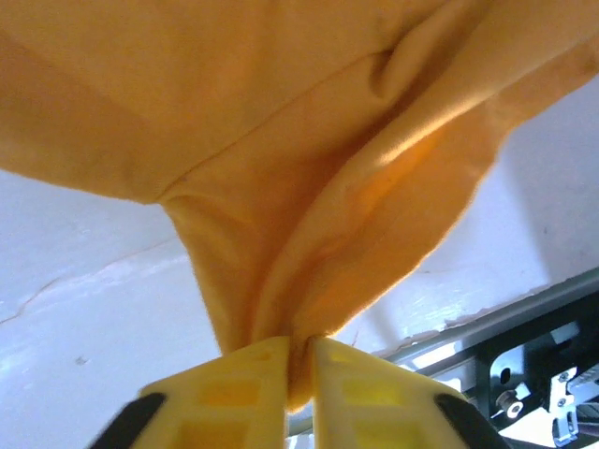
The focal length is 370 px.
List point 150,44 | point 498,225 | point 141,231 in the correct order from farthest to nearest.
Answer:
point 498,225
point 141,231
point 150,44

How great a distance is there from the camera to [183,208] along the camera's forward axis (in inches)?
4.64

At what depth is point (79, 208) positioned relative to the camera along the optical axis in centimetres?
11.3

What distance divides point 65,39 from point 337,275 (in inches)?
4.05

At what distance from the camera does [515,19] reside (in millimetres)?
125

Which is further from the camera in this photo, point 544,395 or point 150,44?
point 544,395

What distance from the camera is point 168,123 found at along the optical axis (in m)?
0.11

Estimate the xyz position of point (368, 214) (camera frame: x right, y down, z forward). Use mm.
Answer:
(26, -4, 134)

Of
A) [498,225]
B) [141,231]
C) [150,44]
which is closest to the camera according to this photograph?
[150,44]

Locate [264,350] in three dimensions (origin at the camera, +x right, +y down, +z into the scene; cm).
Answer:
(-0.7, 2.8, 8.1)

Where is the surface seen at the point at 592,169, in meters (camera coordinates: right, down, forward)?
(0.137, -0.025, 0.169)

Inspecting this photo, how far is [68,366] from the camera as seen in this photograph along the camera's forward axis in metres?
0.13

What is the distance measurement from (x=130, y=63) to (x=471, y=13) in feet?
0.36

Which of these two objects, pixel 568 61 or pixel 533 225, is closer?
pixel 568 61

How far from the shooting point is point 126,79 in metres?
0.10

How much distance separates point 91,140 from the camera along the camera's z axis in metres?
0.10

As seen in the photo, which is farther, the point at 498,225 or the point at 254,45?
the point at 498,225

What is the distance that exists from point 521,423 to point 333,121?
226 mm

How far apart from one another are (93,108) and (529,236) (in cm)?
18.5

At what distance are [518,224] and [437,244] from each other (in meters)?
0.05

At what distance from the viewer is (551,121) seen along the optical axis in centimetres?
15.3

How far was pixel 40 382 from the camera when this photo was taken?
12.9 cm

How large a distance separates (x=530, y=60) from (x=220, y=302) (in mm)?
139
